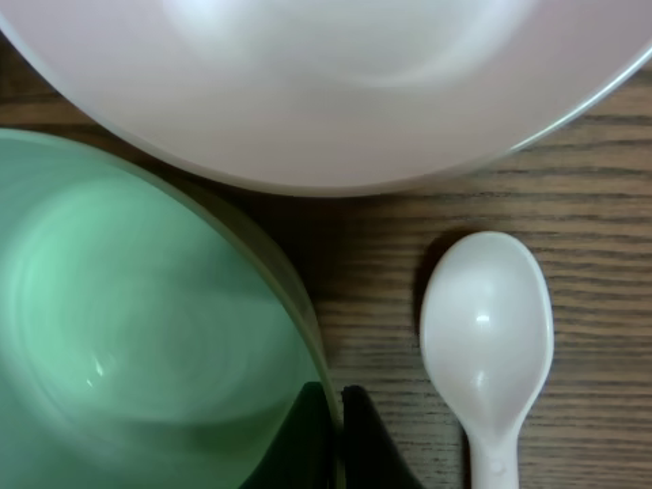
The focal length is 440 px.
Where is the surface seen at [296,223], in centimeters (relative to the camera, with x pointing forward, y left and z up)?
(11.7, 0.8, 0.6)

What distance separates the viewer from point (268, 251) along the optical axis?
0.12 metres

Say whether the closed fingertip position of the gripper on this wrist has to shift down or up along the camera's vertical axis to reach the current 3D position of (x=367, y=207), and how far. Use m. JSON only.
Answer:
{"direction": "up", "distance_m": 0.044}

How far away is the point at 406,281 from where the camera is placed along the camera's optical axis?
11.7cm

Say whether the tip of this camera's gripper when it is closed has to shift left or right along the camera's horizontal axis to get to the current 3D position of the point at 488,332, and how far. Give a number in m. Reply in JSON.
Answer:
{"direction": "right", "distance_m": 0.038}

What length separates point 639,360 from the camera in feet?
0.37

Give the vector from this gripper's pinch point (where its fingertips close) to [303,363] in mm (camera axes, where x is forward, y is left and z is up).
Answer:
(30, 8, 0)

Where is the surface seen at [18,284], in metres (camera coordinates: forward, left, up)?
(0.128, 0.088, -0.012)

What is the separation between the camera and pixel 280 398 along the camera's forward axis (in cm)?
12.9

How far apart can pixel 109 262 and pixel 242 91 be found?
0.06m

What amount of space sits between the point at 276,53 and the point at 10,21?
0.172 feet

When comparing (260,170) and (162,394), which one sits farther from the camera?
(162,394)

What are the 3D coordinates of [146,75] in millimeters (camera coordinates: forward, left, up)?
(96, 39, 36)

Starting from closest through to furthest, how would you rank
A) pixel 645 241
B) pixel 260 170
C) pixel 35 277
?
pixel 260 170 < pixel 645 241 < pixel 35 277

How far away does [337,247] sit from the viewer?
0.12 meters

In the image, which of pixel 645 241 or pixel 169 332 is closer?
pixel 645 241

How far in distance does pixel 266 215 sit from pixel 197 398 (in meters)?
0.06

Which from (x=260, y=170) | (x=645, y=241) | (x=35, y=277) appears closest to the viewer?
(x=260, y=170)

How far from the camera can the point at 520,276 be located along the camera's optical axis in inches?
3.97

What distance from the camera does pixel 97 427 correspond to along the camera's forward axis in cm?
13.7

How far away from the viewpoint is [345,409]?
0.264 ft

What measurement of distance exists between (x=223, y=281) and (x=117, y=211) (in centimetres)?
3.5

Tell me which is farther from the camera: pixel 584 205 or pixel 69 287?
pixel 69 287

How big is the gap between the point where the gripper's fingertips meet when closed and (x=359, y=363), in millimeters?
31

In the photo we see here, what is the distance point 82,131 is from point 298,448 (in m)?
0.10

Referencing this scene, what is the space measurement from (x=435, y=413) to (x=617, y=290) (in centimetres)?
5.9

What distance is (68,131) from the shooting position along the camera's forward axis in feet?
0.39
